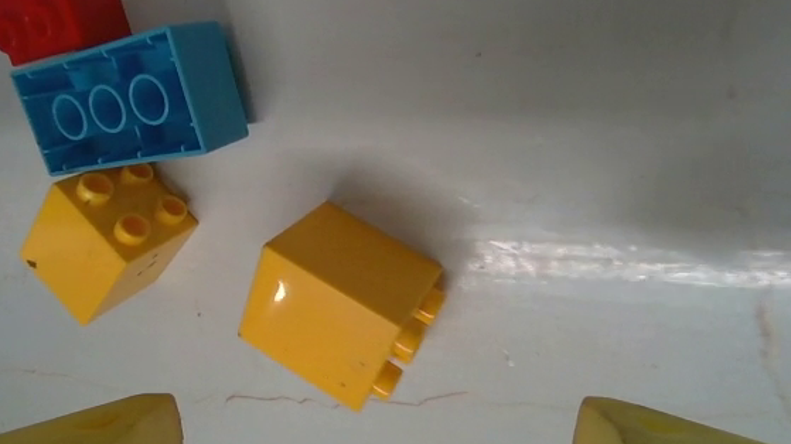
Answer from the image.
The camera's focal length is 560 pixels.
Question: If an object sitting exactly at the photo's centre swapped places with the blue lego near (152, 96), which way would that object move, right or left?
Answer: left

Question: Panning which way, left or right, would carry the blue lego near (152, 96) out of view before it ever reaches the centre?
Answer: right

